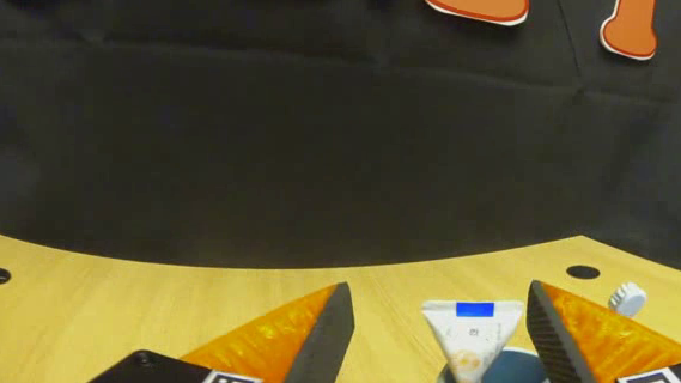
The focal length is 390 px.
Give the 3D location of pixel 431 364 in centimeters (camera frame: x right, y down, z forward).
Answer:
(9.3, 24.3, 41.6)

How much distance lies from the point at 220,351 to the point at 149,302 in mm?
407

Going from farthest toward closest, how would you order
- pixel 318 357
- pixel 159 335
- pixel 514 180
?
pixel 514 180
pixel 159 335
pixel 318 357

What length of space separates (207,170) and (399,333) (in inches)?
12.78

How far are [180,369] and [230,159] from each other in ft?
1.24

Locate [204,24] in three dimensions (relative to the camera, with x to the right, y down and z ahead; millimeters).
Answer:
(-163, -196, 371)

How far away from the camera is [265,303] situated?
48.2 centimetres

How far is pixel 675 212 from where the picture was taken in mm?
586

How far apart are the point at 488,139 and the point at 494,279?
0.828 ft

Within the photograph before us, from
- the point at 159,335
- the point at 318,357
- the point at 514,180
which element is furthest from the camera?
the point at 514,180

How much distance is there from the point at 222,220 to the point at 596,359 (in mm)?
451

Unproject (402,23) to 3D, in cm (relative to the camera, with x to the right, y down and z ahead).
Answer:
(6.7, -22.5, 40.9)

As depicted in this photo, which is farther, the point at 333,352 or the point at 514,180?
the point at 514,180

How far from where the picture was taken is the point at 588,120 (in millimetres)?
528

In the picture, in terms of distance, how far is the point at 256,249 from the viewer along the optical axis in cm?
50.2

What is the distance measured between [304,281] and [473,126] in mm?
341

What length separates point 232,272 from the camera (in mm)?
528

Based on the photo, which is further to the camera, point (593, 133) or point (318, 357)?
point (593, 133)

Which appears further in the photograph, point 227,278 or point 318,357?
point 227,278

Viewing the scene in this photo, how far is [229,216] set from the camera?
47.3 cm

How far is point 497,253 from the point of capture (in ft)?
2.04

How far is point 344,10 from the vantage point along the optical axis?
0.39m

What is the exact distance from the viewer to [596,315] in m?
0.10
